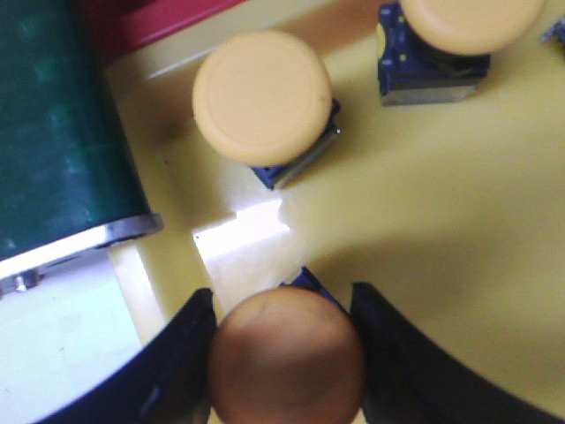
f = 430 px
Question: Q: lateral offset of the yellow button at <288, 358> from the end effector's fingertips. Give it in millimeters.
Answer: 1 millimetre to the left.

